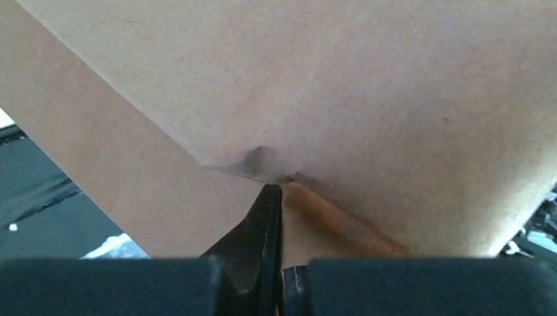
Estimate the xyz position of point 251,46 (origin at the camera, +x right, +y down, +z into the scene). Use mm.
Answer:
(-9, -38, 149)

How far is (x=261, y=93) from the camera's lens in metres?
0.14

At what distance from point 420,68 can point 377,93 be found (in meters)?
0.01

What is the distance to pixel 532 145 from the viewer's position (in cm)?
11.1

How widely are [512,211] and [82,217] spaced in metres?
0.34

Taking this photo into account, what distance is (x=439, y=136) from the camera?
119 mm

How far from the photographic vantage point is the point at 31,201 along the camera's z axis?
0.34 meters

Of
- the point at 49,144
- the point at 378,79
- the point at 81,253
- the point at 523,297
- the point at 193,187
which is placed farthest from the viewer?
the point at 81,253

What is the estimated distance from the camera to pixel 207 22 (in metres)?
0.15

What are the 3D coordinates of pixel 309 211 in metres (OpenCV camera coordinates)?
(0.009, 0.014, 0.120)

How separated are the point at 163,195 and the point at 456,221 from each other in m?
0.10

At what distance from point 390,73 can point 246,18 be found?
55mm

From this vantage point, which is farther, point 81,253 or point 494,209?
point 81,253

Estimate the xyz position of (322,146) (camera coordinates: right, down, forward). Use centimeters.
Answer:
(1.3, -0.3, 13.1)

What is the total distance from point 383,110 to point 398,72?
12mm

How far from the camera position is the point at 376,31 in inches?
5.25

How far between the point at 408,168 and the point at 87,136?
0.392 ft

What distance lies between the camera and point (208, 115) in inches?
5.80

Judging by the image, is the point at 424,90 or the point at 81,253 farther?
the point at 81,253

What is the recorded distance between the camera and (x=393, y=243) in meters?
0.12

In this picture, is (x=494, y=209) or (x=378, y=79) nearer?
(x=494, y=209)

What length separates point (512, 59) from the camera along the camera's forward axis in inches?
4.59

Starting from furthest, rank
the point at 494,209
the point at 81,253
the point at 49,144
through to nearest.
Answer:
1. the point at 81,253
2. the point at 49,144
3. the point at 494,209
